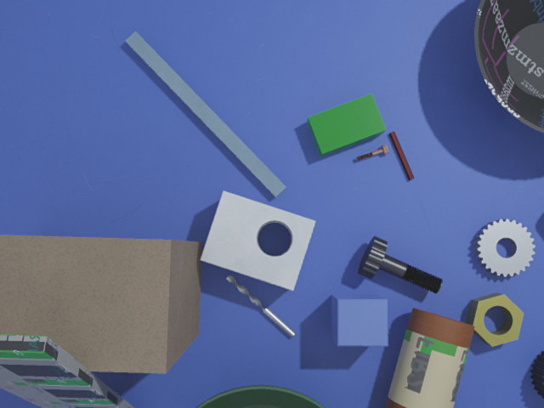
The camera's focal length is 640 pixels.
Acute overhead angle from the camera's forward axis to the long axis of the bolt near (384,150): 72 degrees
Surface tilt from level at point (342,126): 0 degrees
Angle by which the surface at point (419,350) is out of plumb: 49 degrees
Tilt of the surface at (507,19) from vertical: 40 degrees
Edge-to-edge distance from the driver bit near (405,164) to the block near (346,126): 4 millimetres
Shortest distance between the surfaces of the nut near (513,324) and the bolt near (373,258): 28 millimetres
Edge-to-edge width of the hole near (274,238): 24 millimetres
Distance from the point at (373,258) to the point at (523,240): 111 millimetres
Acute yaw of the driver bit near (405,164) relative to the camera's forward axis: 22 degrees
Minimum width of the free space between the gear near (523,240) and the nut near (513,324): 12 millimetres
